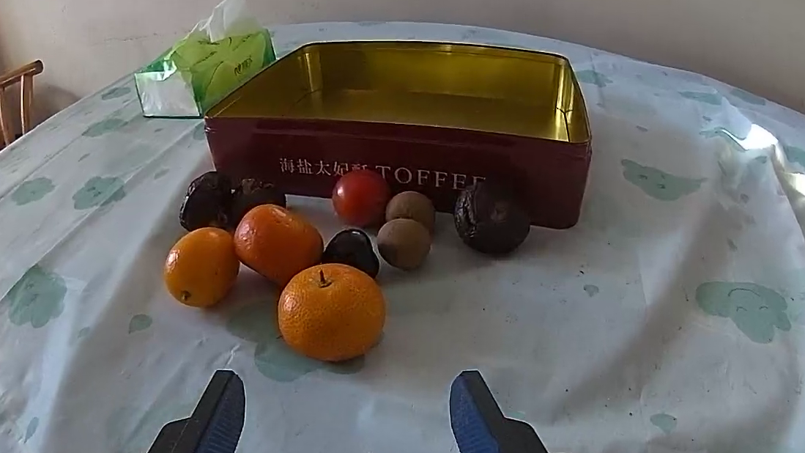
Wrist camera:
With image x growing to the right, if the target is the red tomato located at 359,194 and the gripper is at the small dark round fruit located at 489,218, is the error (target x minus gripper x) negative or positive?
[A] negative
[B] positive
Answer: [A]
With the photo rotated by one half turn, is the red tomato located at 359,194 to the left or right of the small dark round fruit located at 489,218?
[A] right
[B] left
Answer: [A]
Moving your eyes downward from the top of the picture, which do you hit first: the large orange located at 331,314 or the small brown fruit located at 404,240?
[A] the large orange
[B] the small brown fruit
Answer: [B]
